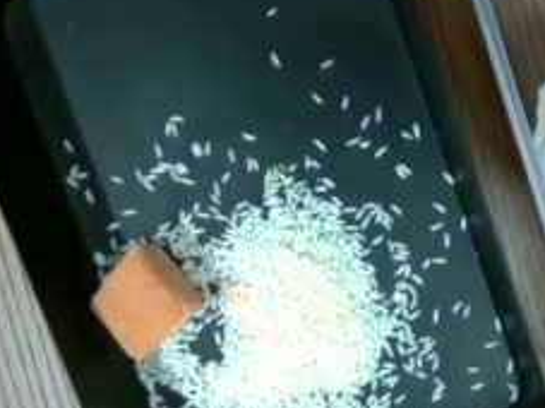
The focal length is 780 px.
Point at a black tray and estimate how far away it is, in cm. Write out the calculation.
Location: (32, 3)
Edge pixels: (37, 287), (456, 126)
Size in the image = √((456 − 37)² + (287 − 126)²) = 449 px
Real size ≈ 18.9 cm
Distance from the camera = focal length × real size ÷ size in the image = 780 × 18.9 ÷ 449 = 32.8 cm
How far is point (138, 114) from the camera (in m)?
0.343
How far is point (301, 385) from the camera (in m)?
0.354
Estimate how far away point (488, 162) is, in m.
0.335
